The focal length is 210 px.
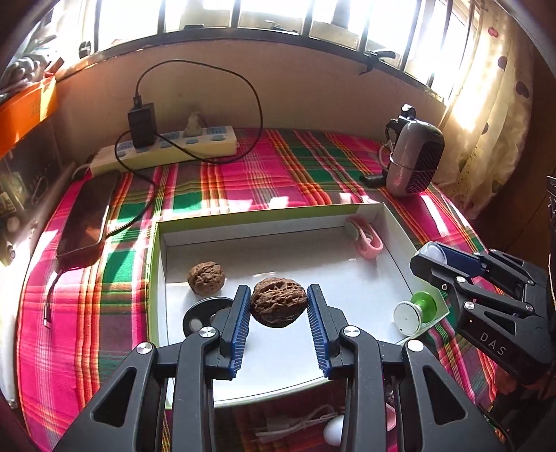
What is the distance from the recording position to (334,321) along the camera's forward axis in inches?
3.37

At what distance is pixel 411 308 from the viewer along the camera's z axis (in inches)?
5.84

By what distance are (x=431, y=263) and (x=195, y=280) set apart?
0.586 feet

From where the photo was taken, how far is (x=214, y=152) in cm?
30.3

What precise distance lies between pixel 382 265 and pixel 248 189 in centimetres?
18.4

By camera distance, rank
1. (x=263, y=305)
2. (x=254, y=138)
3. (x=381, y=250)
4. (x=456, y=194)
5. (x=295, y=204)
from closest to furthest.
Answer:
(x=263, y=305), (x=381, y=250), (x=295, y=204), (x=254, y=138), (x=456, y=194)

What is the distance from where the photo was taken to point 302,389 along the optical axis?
11.1cm

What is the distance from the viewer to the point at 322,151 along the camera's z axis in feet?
1.236

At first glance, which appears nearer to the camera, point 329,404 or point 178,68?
point 329,404

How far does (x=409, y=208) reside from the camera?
30.3cm

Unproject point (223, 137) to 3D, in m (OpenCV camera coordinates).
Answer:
(-0.086, -0.158, 0.309)

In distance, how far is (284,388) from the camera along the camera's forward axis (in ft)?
0.405

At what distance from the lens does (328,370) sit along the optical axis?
64mm

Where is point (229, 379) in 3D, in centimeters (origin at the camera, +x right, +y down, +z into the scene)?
(-1.8, 5.3, 6.5)

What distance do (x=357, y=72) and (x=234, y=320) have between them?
1.698ft

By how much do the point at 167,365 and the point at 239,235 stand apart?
150mm

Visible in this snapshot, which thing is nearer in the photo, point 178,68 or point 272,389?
point 272,389
